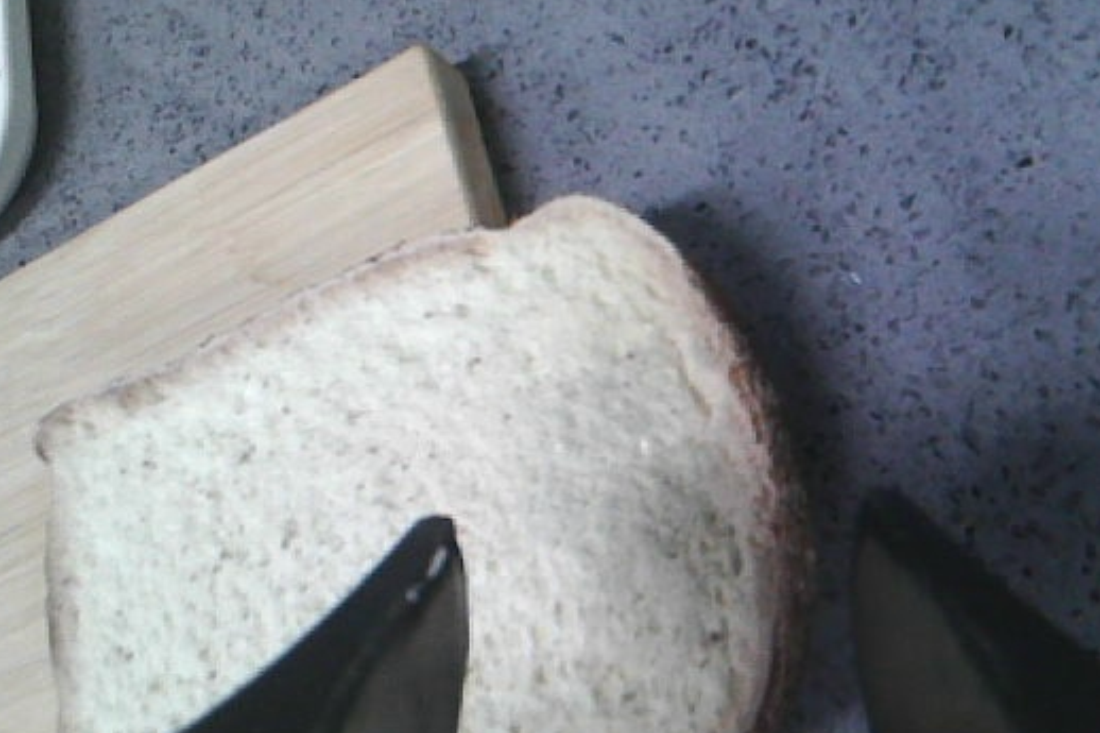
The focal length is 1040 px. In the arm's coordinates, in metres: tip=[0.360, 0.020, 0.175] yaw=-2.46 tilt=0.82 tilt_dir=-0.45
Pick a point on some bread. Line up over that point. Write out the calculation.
Bread: at (538, 383)
Where the gripper would land: (773, 605)
Gap right in the image ≈ -0.036 m
Gap up in the image ≈ 0.036 m
Image right, in the arm's axes = (cos(yaw), sin(yaw)) = (cos(-2.46), sin(-2.46)) = (-0.777, -0.630)
Image up, in the arm's axes = (-sin(yaw), cos(yaw)) = (0.630, -0.777)
Move = gap right * image right + gap up * image up = -0.036 * (-0.777, -0.630) + 0.036 * (0.630, -0.777) = (0.051, -0.005) m
New position = tip + move = (0.360, 0.020) + (0.051, -0.005) = (0.411, 0.015) m
Distance to move = sqrt(0.051^2 + (-0.005)^2) = 0.051 m
Lined up before the move (within 0.02 m)? 0.051 >= 0.02, so no
